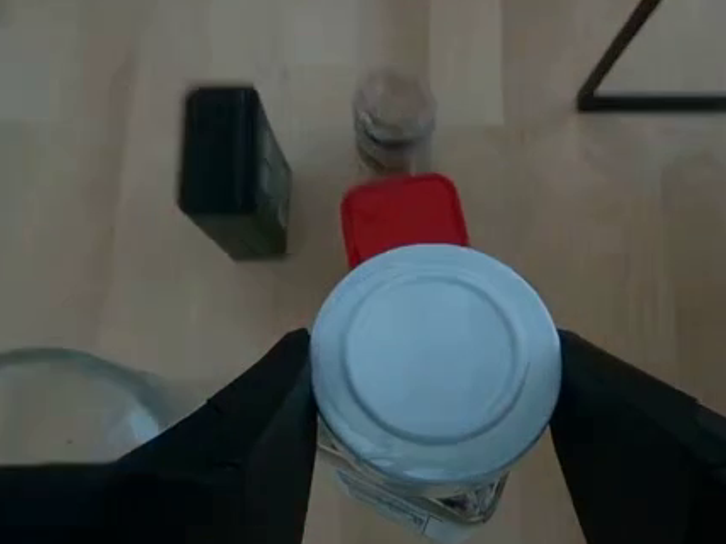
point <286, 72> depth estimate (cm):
32.8
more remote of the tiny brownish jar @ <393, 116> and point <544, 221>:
point <544, 221>
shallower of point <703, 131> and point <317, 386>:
point <317, 386>
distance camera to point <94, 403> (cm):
17.8
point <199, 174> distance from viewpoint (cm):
22.5
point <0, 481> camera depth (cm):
3.6
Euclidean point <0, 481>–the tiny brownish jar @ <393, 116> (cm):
24.1
